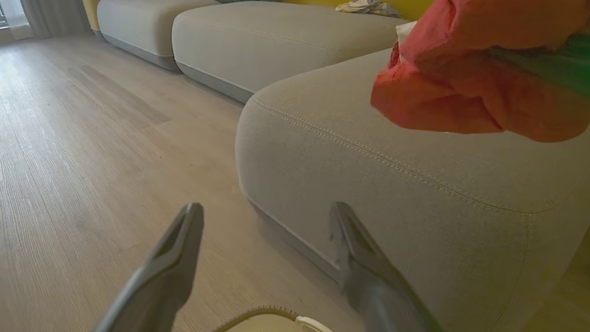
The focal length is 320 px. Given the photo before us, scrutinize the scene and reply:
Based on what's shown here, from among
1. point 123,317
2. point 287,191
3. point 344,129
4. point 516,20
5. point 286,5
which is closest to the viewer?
point 123,317

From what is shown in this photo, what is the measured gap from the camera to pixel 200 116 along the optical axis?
4.495ft

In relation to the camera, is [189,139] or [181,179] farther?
[189,139]

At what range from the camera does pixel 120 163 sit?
1041 millimetres

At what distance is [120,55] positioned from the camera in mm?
2194

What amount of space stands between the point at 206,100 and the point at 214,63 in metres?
0.18

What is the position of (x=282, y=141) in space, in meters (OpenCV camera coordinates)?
(-0.023, -0.043, 0.565)

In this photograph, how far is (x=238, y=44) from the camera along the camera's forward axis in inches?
49.20

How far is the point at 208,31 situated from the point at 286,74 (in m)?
0.50

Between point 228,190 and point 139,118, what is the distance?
67.4 centimetres

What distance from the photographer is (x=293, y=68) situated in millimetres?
1078

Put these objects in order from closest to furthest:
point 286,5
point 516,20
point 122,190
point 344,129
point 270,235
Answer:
point 516,20, point 344,129, point 270,235, point 122,190, point 286,5

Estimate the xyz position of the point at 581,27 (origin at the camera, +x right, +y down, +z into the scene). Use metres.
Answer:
(0.150, -0.072, 0.173)

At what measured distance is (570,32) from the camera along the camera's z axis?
0.17 meters

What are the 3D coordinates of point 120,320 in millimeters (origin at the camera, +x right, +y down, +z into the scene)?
(-37, 32, 64)

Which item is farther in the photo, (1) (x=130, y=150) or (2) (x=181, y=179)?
(1) (x=130, y=150)

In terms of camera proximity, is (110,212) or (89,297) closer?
(89,297)

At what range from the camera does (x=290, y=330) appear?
447mm

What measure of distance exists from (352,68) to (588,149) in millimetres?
399

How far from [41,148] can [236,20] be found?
2.914 ft

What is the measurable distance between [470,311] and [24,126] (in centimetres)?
164.8

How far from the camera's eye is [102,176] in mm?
979

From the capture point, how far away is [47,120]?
1.32m
